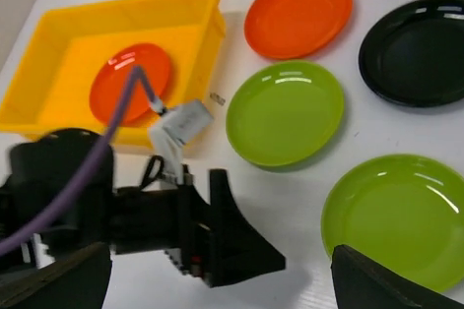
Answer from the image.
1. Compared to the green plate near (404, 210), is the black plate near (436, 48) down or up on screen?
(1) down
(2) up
2
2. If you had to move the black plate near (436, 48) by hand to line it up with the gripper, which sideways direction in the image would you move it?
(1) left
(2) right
1
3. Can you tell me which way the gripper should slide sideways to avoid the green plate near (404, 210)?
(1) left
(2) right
1
